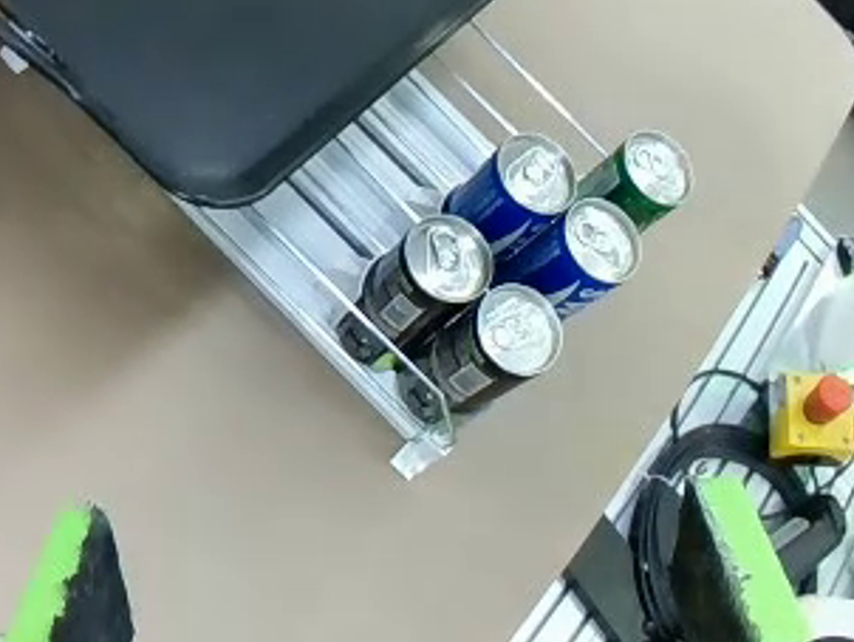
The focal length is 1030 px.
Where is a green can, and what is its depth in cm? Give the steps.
Pixel: (646, 176)
Opposite edges: (614, 156), (668, 210)
Size in pixels = √((668 − 614)² + (210 − 156)²) = 76 px
Actual size ≈ 4.6 cm
Depth = focal length × actual size / size in pixels = 1030 × 4.6 / 76 = 62.3 cm
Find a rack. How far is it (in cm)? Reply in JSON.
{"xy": [306, 244], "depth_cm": 65.6}
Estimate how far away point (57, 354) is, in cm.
58.1
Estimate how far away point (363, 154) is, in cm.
70.1
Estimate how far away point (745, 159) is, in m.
0.84
